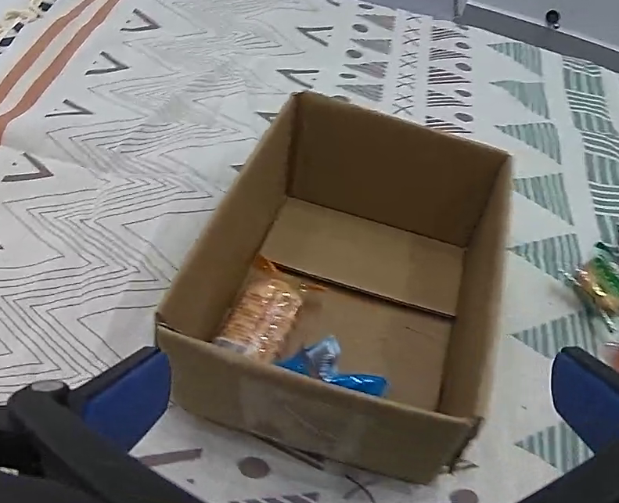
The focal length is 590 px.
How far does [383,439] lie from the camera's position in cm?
26.1

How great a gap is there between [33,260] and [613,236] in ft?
1.58

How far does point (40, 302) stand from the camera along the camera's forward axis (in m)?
0.36

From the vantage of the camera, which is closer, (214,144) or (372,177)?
(372,177)

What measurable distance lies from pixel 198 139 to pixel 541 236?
0.30 m

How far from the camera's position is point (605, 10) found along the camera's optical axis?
1.48 meters

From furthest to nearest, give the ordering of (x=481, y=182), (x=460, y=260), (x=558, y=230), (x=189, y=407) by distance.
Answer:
(x=558, y=230)
(x=460, y=260)
(x=481, y=182)
(x=189, y=407)

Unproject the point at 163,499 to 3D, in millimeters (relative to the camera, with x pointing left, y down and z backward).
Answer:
(19, 31, -68)

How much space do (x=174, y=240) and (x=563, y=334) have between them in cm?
29.0

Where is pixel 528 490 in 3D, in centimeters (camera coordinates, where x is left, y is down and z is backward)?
(-13.1, 14.9, -31.8)

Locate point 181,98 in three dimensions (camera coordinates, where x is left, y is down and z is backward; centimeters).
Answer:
(12.0, -14.0, -51.8)

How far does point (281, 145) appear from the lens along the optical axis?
0.39 m

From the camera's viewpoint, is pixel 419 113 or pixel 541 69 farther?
pixel 541 69

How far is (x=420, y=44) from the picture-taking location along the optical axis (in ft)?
2.06

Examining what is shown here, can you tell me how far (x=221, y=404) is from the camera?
11.19 inches

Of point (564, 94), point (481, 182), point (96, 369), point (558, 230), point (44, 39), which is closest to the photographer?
point (96, 369)

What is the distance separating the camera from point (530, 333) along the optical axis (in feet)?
1.29

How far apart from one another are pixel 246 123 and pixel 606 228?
34.2 cm

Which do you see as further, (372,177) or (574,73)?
(574,73)

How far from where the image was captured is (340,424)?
0.857 feet

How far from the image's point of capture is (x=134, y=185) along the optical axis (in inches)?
17.33

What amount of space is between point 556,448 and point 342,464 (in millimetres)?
141

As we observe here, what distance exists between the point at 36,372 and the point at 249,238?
6.36 inches
